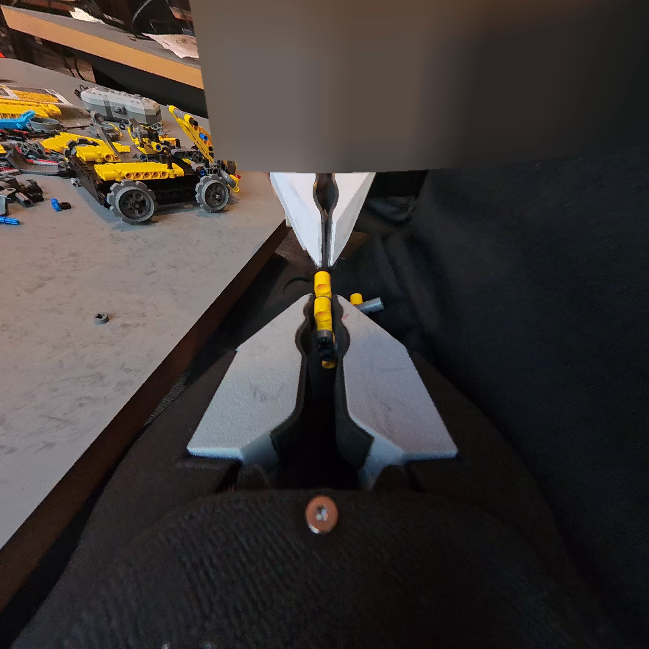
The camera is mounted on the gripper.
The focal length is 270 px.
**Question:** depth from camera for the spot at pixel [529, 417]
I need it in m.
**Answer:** 0.109

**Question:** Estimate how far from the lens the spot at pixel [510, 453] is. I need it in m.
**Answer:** 0.064

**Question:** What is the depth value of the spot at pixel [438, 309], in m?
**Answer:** 0.156

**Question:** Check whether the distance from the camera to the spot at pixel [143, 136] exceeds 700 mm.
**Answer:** No

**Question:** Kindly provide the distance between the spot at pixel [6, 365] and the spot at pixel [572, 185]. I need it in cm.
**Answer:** 29.1

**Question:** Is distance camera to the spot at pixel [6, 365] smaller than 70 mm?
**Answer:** No

